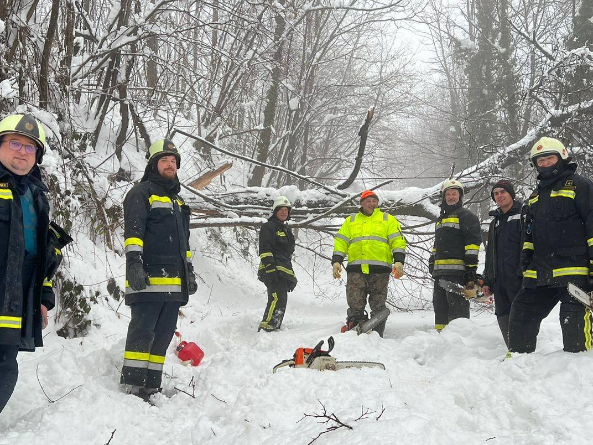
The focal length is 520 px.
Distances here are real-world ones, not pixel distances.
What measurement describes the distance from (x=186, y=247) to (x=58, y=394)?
145 centimetres

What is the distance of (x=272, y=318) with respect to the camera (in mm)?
7020

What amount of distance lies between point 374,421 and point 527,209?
96.6 inches

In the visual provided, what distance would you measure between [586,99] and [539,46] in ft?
6.16

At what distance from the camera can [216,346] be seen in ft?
19.8

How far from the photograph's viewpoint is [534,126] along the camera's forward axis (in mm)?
9901

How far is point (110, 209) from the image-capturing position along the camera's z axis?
21.4ft

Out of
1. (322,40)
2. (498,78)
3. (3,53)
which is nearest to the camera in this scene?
(3,53)

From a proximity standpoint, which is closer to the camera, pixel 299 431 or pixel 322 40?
pixel 299 431

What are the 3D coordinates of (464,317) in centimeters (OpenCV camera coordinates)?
(197, 112, 598)

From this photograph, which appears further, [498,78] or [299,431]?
[498,78]

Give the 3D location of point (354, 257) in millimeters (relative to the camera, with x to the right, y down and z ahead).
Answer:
(747, 450, 6602)

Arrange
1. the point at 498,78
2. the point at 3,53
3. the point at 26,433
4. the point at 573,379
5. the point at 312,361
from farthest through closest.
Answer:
the point at 498,78
the point at 3,53
the point at 312,361
the point at 573,379
the point at 26,433

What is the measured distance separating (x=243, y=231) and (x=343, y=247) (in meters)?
4.63

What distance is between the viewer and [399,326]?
6.84 metres

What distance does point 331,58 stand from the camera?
13.8 meters

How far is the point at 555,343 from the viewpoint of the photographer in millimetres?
4780

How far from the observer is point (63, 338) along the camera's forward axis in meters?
5.44

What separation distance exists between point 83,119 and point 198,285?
4.14 m

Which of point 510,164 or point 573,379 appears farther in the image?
point 510,164

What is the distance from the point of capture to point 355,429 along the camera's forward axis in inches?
102

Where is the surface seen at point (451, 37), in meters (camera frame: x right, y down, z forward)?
(5.66, -6.69, 19.34)

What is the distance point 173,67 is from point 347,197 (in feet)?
10.4
